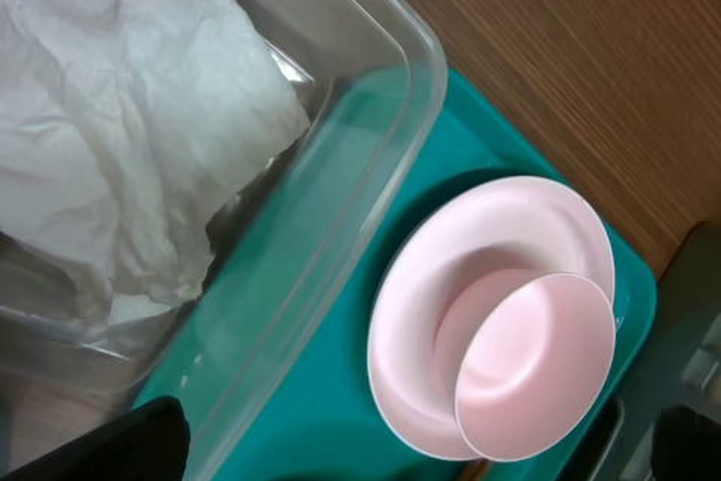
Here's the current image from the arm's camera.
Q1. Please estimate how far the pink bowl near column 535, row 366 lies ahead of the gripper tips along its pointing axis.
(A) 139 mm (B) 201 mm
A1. B

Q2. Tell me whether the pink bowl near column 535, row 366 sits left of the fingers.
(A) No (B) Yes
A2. A

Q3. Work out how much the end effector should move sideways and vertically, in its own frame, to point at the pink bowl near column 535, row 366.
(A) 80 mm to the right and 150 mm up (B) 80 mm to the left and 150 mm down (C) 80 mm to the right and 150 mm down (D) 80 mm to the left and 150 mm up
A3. C

